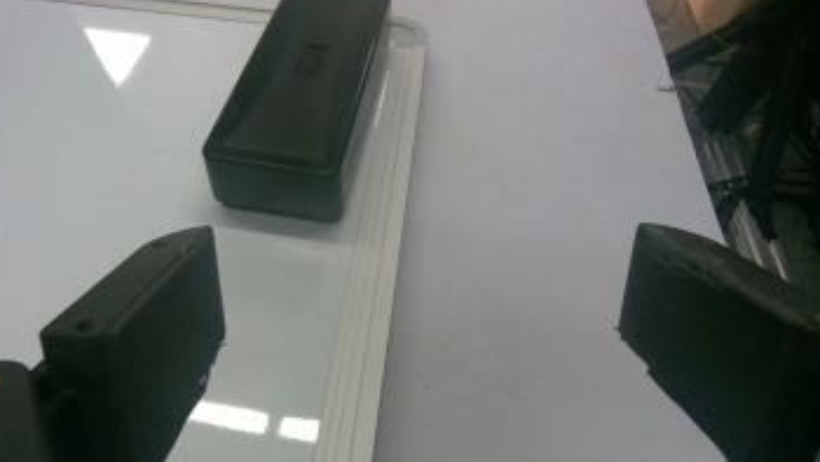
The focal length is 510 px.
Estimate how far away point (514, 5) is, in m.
0.315
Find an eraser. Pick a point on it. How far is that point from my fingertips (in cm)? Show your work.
Where the fingertips would meet: pixel (426, 287), depth ≈ 11.2 cm
Eraser: pixel (294, 92), depth ≈ 19.8 cm
Ahead = object depth - fingertip depth = 19.8 - 11.2 = 8.6 cm
Right of the fingertips ≈ -4.5 cm
Down from the fingertips ≈ -7.1 cm
Total distance = sqrt(ahead^2 + right^2 + down^2) = sqrt(8.6^2 + (-4.5)^2 + (-7.1)^2) = 12.0 cm
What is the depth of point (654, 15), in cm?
146.0
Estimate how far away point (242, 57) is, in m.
0.259
